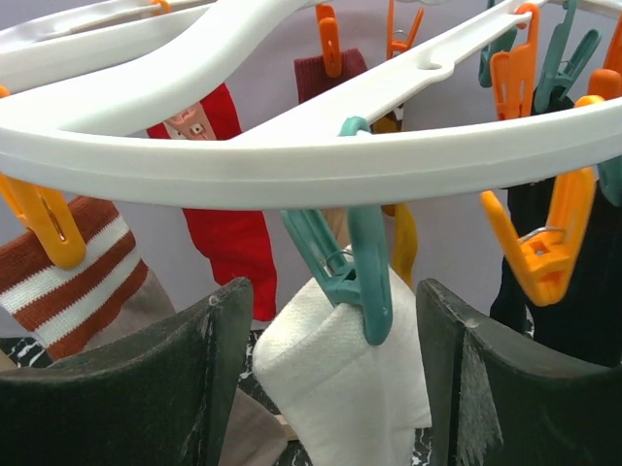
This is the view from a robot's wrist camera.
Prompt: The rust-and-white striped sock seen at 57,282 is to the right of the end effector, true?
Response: No

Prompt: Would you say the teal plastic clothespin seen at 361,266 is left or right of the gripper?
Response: Right

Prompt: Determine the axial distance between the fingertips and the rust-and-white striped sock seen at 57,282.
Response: 1.9 cm

